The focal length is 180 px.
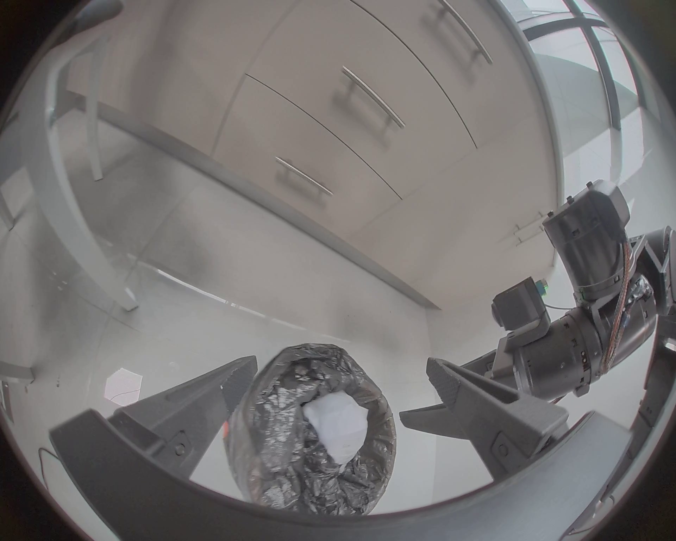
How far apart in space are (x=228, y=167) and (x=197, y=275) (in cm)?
28.8

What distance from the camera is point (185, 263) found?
345 mm

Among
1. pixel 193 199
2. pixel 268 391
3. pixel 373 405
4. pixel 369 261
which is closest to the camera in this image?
pixel 268 391

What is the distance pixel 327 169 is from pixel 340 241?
30.2 cm

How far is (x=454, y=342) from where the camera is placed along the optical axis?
2.805ft

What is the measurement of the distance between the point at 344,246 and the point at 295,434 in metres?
0.621

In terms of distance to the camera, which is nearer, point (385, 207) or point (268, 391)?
point (268, 391)

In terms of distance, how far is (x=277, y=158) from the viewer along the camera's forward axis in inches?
15.13

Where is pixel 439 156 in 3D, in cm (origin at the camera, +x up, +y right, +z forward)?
(26.5, 23.7, 34.6)

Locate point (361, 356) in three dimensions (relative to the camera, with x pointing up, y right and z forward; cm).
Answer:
(-29.1, 8.3, 58.8)

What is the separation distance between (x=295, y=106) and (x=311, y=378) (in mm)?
473

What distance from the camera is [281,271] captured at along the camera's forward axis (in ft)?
1.704

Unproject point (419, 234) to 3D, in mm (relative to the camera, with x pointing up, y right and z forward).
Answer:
(120, 263, 553)

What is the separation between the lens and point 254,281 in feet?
1.482

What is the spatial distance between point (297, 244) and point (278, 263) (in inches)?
4.34

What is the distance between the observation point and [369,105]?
28.1 centimetres

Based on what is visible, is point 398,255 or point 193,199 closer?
point 193,199

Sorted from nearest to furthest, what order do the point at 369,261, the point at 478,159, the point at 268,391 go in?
1. the point at 268,391
2. the point at 478,159
3. the point at 369,261

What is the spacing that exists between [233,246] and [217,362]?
289 millimetres

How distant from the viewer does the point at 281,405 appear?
15.0 cm

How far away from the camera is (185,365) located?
0.267 metres

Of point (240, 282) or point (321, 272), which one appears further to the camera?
point (321, 272)

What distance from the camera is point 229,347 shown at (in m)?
0.344
